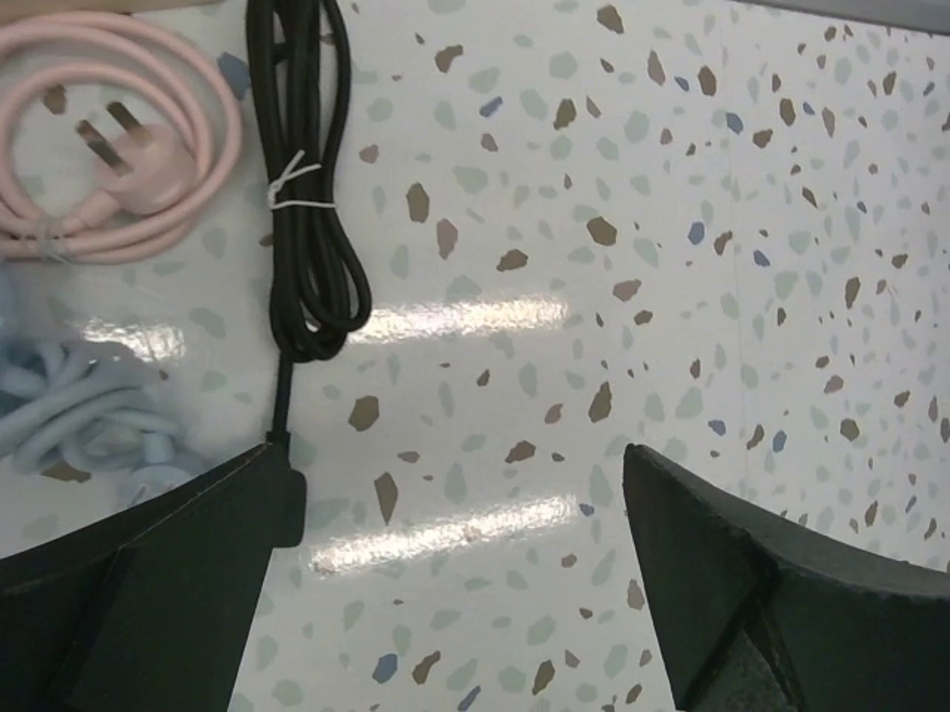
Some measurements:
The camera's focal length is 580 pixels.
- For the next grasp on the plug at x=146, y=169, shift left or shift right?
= left
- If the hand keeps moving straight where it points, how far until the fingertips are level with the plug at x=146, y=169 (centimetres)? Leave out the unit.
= 13.2
